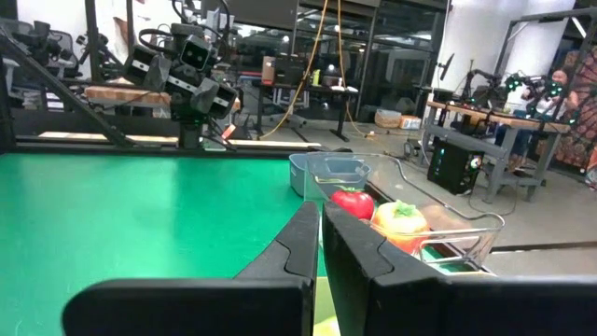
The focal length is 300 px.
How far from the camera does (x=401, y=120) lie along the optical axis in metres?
5.11

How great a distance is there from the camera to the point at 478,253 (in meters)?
0.40

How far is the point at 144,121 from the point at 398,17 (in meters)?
4.53

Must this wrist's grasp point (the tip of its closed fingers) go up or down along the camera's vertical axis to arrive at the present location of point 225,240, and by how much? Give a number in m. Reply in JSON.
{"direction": "down", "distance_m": 0.083}

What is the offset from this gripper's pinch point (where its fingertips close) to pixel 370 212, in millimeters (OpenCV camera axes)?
(96, 47, 326)

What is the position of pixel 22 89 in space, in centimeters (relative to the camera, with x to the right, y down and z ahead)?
(-131.2, -37.0, 144.2)

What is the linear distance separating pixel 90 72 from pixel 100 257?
1760 millimetres

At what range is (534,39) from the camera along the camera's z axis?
4.17 m

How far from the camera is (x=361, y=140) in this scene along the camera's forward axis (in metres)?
4.25

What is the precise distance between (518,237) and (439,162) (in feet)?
3.34

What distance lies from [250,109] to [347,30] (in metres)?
1.86

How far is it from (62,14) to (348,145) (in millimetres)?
3526

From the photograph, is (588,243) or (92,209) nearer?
(92,209)

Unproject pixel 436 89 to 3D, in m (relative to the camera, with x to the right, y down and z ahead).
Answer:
(1.623, -0.898, 3.509)

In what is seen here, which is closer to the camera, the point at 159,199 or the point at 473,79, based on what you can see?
the point at 159,199

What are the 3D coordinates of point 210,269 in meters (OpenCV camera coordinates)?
(-0.101, 0.121, 0.356)

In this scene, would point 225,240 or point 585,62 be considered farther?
point 585,62

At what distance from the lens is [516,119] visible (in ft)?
8.95

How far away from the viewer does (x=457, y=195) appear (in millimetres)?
2963

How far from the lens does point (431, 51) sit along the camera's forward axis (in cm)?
489.9

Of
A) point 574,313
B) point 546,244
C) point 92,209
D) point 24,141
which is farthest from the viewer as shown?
point 546,244

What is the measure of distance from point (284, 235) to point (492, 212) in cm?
320.3

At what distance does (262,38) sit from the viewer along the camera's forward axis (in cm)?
380.1

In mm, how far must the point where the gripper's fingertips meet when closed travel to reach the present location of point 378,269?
48

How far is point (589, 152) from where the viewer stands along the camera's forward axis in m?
3.67

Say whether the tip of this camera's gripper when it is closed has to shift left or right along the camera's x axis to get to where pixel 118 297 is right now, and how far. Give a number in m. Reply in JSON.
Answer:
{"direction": "left", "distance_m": 0.031}

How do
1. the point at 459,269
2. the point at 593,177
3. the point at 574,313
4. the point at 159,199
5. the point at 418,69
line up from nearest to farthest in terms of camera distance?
the point at 574,313 → the point at 459,269 → the point at 159,199 → the point at 593,177 → the point at 418,69
